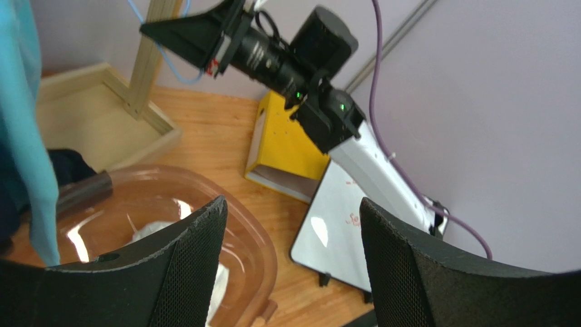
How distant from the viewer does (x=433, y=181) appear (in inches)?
34.64

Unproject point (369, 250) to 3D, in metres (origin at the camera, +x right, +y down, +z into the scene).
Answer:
(0.033, 0.037, 0.128)

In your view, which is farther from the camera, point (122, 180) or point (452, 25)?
point (452, 25)

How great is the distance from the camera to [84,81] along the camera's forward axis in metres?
0.638

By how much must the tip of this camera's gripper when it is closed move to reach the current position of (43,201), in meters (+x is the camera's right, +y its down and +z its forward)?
(-0.205, 0.010, 0.090)

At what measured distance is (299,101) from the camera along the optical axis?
0.393 m

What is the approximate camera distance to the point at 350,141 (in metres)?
0.383

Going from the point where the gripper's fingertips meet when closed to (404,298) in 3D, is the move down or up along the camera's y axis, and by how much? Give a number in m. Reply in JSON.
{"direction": "down", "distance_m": 0.021}

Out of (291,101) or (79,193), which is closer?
(291,101)

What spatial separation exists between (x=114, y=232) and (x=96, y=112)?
0.918 feet

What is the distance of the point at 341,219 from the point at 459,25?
2.063ft

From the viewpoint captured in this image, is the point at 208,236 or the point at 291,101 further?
the point at 291,101

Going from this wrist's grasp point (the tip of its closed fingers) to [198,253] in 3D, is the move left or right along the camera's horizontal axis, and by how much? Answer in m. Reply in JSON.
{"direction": "left", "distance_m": 0.033}

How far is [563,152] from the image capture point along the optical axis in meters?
0.648

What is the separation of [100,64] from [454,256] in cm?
79.0

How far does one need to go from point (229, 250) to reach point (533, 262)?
0.715 m

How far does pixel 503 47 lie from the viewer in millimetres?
728

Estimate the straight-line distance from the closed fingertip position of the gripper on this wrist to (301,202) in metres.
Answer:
0.688

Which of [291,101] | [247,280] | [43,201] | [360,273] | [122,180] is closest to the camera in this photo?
[43,201]

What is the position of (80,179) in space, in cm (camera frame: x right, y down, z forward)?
(-36.6, 2.3, 49.7)

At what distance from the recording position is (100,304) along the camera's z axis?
5.3 centimetres

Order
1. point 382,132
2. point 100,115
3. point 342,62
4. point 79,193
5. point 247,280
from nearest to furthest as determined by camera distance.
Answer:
point 342,62 < point 79,193 < point 247,280 < point 100,115 < point 382,132

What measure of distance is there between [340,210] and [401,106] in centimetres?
44.9

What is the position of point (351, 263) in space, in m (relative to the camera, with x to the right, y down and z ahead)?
(0.141, 0.240, 0.727)

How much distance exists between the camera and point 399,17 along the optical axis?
89.5cm

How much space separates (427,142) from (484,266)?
89.9cm

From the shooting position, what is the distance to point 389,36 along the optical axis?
946 millimetres
